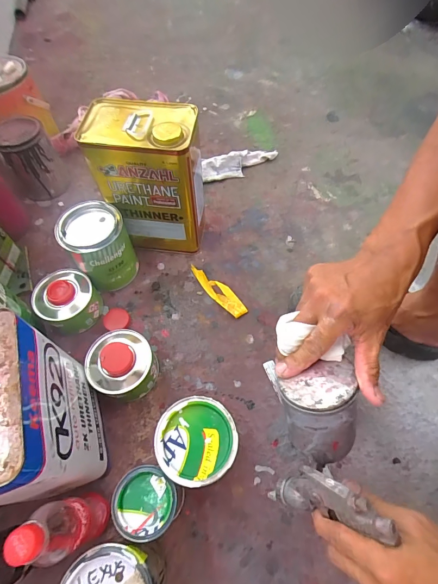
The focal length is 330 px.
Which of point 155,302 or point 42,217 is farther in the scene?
point 42,217

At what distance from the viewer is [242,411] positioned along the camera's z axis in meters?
0.530

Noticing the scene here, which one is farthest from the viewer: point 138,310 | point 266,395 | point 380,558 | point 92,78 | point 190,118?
point 92,78

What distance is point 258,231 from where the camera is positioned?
0.705 m

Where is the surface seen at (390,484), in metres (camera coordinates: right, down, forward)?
(0.250, 0.281, 0.478)

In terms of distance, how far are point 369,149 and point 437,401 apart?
61.1cm

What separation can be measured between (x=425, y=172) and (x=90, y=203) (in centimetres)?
50.4

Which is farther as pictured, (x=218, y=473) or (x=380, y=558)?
(x=218, y=473)

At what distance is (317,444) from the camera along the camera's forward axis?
336mm

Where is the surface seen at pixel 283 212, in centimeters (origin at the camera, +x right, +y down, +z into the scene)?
(14.3, -17.7, 72.7)

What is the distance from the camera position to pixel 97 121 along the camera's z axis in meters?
0.501

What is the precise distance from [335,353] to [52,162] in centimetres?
72.6

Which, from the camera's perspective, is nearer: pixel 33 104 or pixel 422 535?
pixel 422 535

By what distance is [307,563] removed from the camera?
0.435 metres

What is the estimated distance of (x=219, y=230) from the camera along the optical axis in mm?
712

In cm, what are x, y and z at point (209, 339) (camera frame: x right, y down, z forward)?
(-1.7, 8.4, 58.8)

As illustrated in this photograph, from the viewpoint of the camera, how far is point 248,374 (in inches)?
21.98

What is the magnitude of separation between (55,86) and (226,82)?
57.1cm

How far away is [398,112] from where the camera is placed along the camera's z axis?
902mm

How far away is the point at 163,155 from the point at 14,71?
0.587m

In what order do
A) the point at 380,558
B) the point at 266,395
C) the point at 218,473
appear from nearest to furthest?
the point at 380,558
the point at 218,473
the point at 266,395

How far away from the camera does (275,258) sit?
2.189ft

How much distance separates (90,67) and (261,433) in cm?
123.5
